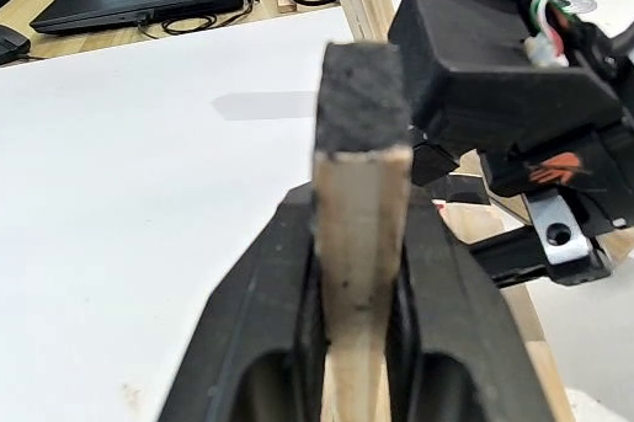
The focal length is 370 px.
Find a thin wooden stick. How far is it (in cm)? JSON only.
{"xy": [362, 145], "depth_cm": 4.9}
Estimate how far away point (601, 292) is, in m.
0.17
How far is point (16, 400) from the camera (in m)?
0.15
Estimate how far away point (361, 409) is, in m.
0.09
